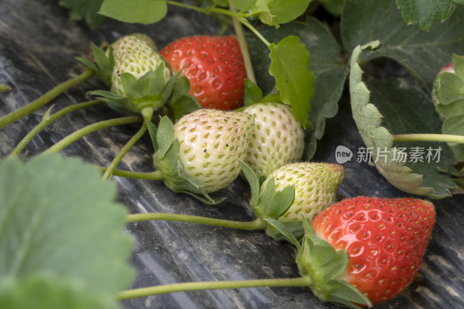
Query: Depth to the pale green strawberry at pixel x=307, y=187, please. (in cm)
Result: 22.6 cm
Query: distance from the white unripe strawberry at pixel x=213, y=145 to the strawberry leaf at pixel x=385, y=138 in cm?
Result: 5.6 cm
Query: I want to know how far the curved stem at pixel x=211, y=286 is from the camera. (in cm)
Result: 19.0 cm
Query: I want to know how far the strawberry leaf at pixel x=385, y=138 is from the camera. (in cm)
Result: 22.4 cm
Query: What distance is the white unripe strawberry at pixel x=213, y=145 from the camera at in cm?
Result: 22.6 cm
